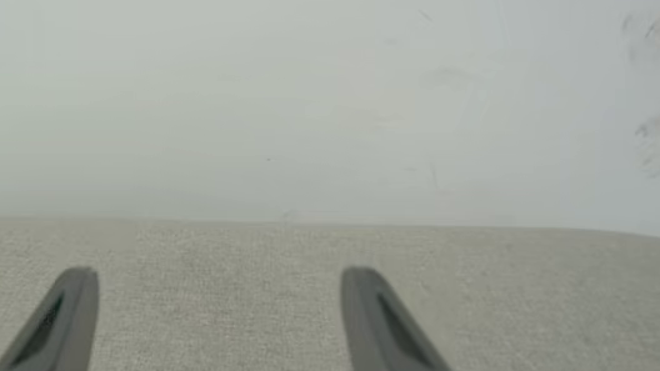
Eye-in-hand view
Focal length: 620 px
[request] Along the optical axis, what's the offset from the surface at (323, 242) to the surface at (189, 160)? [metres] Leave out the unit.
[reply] 0.180
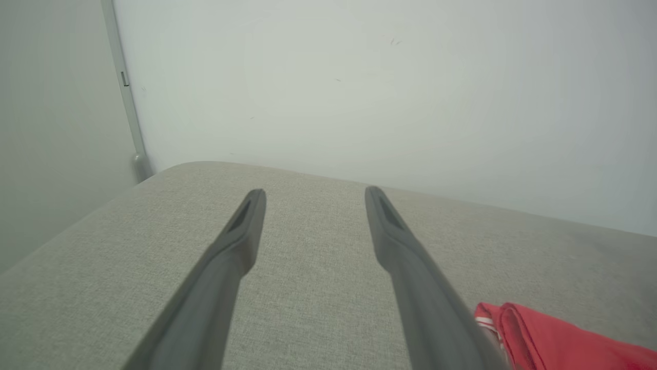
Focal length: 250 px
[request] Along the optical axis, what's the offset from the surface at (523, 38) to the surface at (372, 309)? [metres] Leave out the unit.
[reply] -0.250
